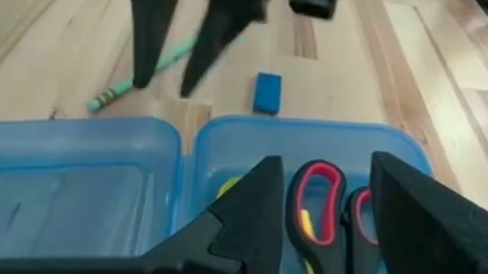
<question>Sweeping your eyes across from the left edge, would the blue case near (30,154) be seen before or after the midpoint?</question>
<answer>Before</answer>
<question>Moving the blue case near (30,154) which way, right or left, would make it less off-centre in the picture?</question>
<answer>Right</answer>
